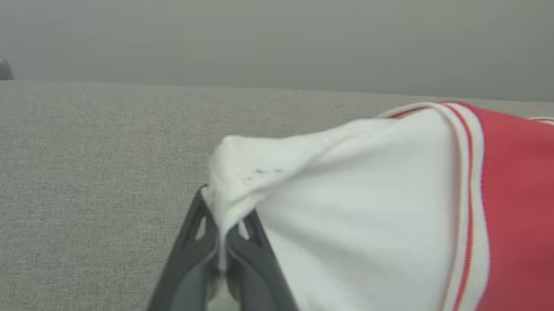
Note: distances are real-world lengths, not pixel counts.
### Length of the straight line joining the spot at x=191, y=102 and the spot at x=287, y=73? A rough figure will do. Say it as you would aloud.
Thirty-three centimetres.

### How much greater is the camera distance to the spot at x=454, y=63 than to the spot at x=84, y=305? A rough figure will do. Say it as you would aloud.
Fifty-three centimetres.

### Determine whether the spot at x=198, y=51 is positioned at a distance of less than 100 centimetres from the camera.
Yes.

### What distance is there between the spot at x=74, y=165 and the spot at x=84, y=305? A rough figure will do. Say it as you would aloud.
Twelve centimetres.

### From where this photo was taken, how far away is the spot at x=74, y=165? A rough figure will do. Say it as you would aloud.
Twenty-six centimetres.

